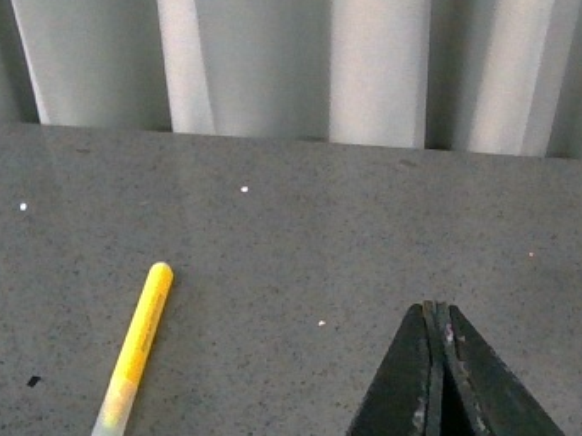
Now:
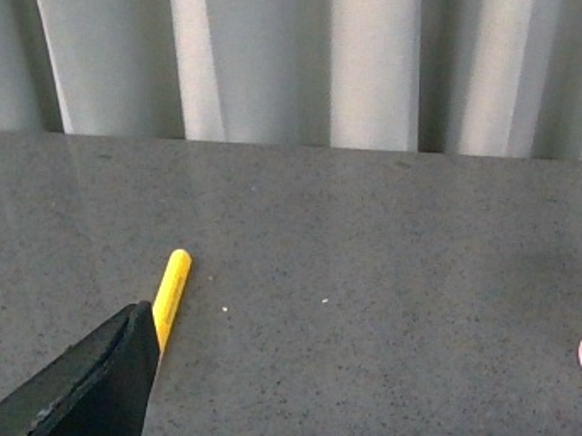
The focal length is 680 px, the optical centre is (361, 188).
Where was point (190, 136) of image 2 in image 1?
[177, 128]
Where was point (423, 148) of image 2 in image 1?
[430, 144]
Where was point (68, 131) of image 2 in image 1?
[44, 121]
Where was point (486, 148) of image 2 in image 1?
[498, 145]
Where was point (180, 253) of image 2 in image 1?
[161, 267]
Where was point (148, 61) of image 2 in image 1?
[131, 47]
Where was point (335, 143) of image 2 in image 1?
[334, 138]
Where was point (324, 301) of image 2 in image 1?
[321, 323]
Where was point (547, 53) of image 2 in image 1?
[568, 44]
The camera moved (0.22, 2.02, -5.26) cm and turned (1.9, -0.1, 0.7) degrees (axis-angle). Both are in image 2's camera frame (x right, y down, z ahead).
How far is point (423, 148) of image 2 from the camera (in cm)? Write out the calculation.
In image 1: (430, 144)
Lens distortion: small
Without the rotation = (430, 144) rotated by (-1.9, 0.1, -0.7) degrees = (431, 166)
Parallax in y = 166 - 148 = 18 px
Pixels from centre = 166 - 188 = -22 px
Depth = (focal length · move down - pixels from centre · move ahead) / parallax = (680 · 2.02 - (-22) · (-5.26)) / 18 = (1373.6 - 115.72) / 18 = 1257.88 / 18 = 69.9 cm
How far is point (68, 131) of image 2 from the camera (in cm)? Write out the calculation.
In image 1: (44, 121)
Lens distortion: small
Without the rotation = (44, 121) rotated by (-1.9, 0.1, -0.7) degrees = (46, 148)
Parallax in x = 46 - 68 = -22 px
Pixels from centre = 46 - 361 = -315 px
Depth = (focal length · move right - pixels from centre · move ahead) / parallax = (680 · 0.22 - (-315) · (-5.26)) / (-22) = (149.6 - 1656.9) / (-22) = -1507.3 / (-22) = 68.5 cm
